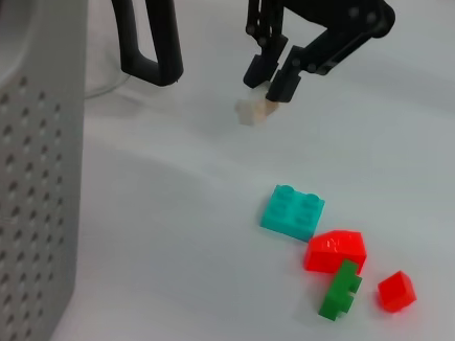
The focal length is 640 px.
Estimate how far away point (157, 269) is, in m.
0.32
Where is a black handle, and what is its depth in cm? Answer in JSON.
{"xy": [163, 26], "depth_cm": 38.8}
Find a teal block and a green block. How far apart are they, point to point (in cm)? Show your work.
Teal block: at (291, 214), depth ≈ 36.1 cm
Green block: at (338, 301), depth ≈ 31.4 cm
Gap across the image ≈ 4.8 cm
Depth gap = 36.1 − 31.4 = 4.7 cm
Distance = √(gap across the image² + depth gap²) = √(4.8² + 4.7²) = 6.7 cm
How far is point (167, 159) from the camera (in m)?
0.39
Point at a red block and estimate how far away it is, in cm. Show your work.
Position in the image: (328, 249)
Opposite edges: (308, 250), (365, 252)
Apparent span = √((365 − 308)² + (252 − 250)²) = 57 px
Actual span ≈ 3.1 cm
Distance from the camera = focal length × actual span / apparent span = 640 × 3.1 / 57 = 34.8 cm
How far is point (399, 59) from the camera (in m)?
0.56
